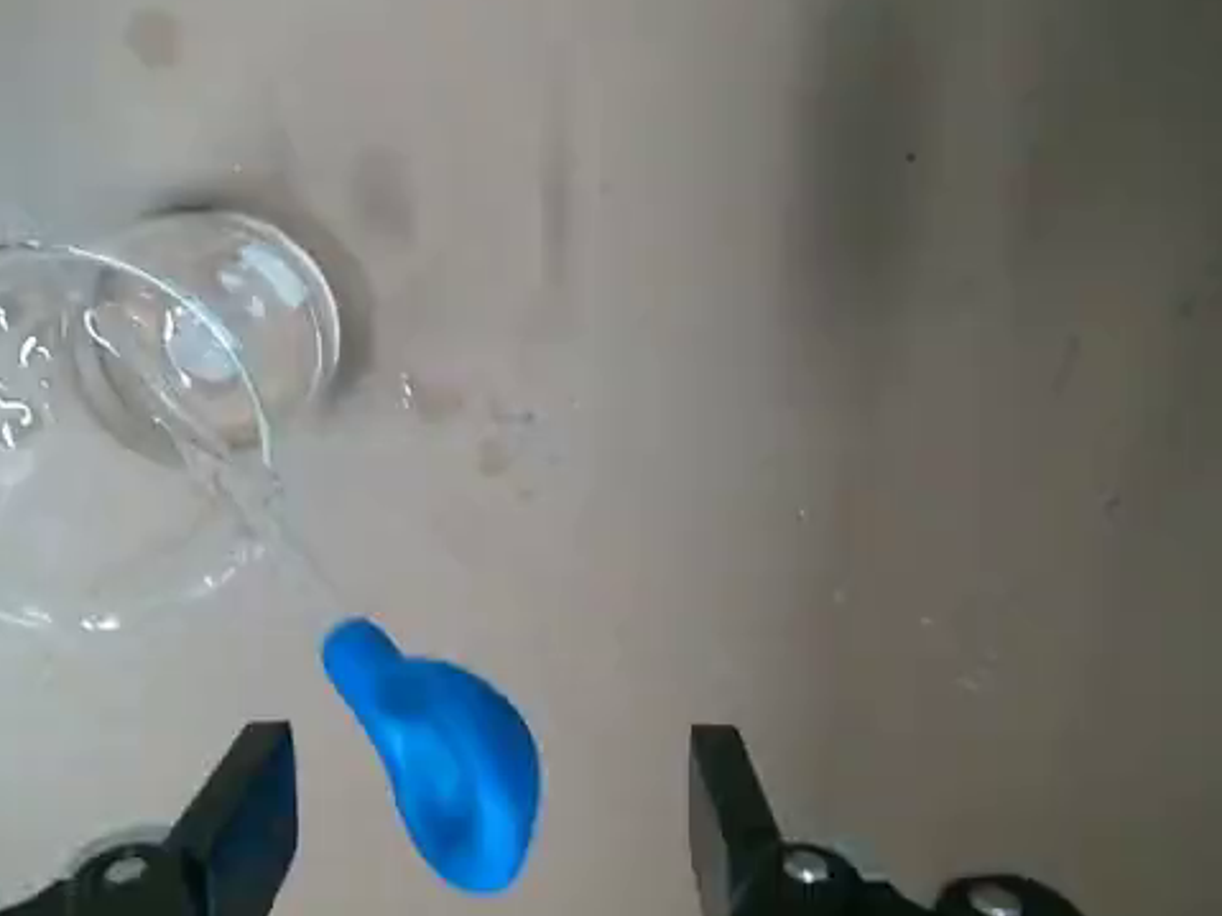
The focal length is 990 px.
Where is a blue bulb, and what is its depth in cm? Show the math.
Position in the image: (455, 746)
Edge pixels: (403, 653), (517, 875)
Apparent span = √((517 - 403)² + (875 - 653)²) = 250 px
True span ≈ 4.1 cm
Distance from the camera = focal length × true span / apparent span = 990 × 4.1 / 250 = 16.2 cm
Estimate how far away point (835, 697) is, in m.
0.387
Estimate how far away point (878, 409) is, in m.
0.354
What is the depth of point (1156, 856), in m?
0.418
